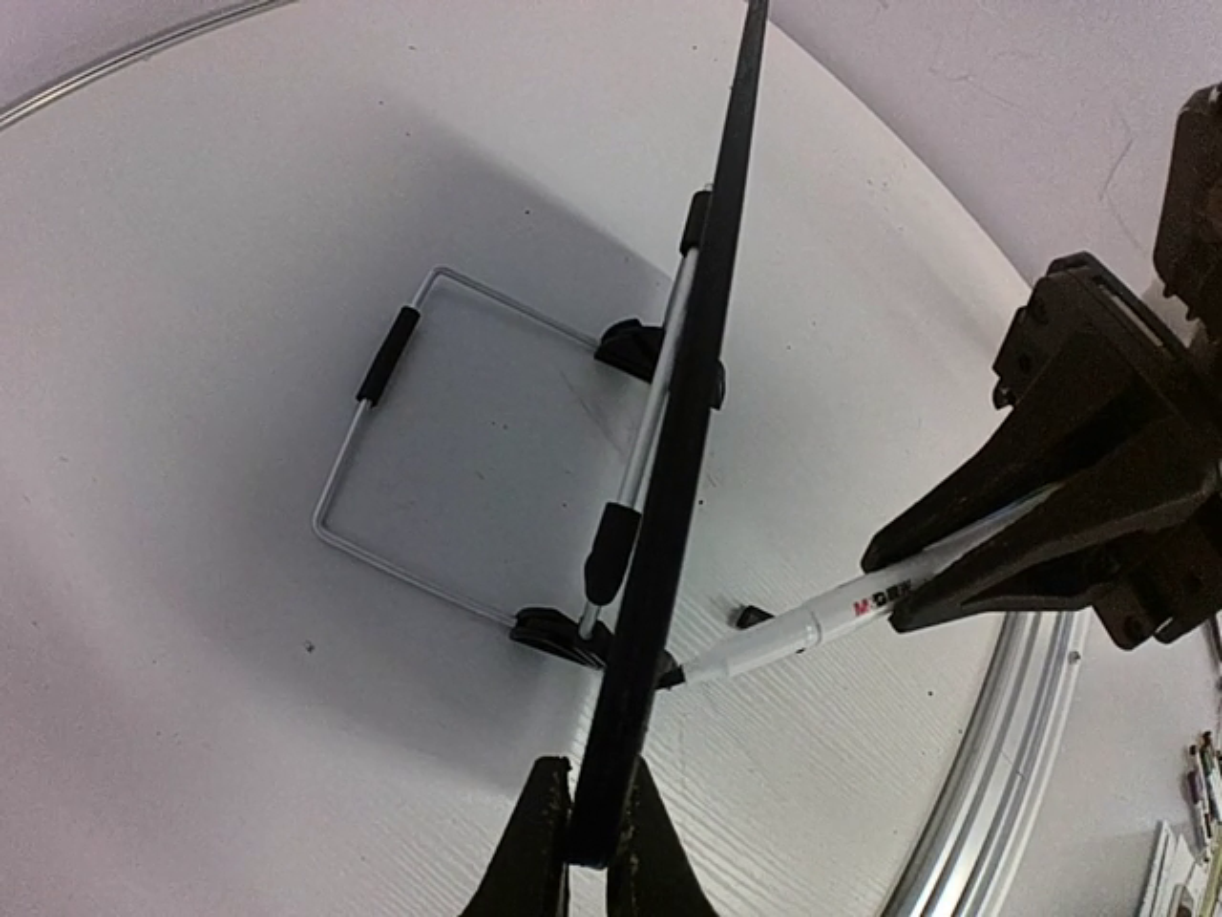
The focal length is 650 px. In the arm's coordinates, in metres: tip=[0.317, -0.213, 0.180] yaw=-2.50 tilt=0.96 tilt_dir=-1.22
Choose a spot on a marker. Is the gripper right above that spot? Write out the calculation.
Marker: pixel (802, 621)
Where the gripper would land: (433, 752)
Error right in the picture ≈ 0.050 m
Error up in the picture ≈ 0.028 m
Picture right, in the arm's axes = (cos(yaw), sin(yaw)) = (cos(-2.50), sin(-2.50)) = (-0.801, -0.598)
Picture up, in the arm's axes = (-sin(yaw), cos(yaw)) = (0.598, -0.801)
Move = error right × picture right + error up × picture up = 0.050 × (-0.801, -0.598) + 0.028 × (0.598, -0.801) = (-0.023, -0.052) m
Target = tip + move = (0.317, -0.213) + (-0.023, -0.052) = (0.294, -0.265) m
Length of the move = √((-0.023)² + (-0.052)²) = 0.057 m
Lined up (within 0.02 m)? 0.057 ≥ 0.02, so no
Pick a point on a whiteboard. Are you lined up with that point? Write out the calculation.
Whiteboard: pixel (697, 363)
Where the gripper would land: (433, 752)
Error right in the picture ≈ -0.001 m
Error up in the picture ≈ 0.052 m
Picture right, in the arm's axes = (cos(yaw), sin(yaw)) = (cos(-2.50), sin(-2.50)) = (-0.801, -0.598)
Picture up, in the arm's axes = (-sin(yaw), cos(yaw)) = (0.598, -0.801)
Move = error right × picture right + error up × picture up = -0.001 × (-0.801, -0.598) + 0.052 × (0.598, -0.801) = (0.032, -0.041) m
Target = tip + move = (0.317, -0.213) + (0.032, -0.041) = (0.349, -0.254) m
Length of the move = √(0.032² + (-0.041)²) = 0.052 m
Lined up (within 0.02 m)? 0.052 ≥ 0.02, so no
